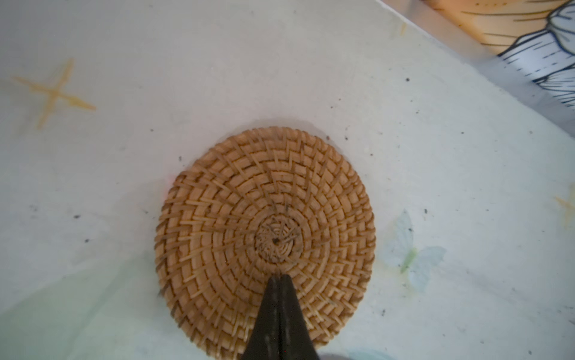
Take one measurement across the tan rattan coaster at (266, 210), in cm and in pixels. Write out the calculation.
Real size ~ 10.6 cm
Opposite edges: (155, 256), (373, 225)
Size in the image = sqrt((373 - 155)**2 + (256 - 225)**2) = 220 px
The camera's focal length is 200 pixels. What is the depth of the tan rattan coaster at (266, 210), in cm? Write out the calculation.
Depth = focal length * real size / size in the image = 200 * 10.6 / 220 = 9.6 cm
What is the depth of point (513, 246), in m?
0.140
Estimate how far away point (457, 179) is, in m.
0.132
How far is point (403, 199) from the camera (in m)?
0.122
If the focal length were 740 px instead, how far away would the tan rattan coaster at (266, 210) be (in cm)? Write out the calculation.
Depth = focal length * real size / size in the image = 740 * 10.6 / 220 = 35.7 cm
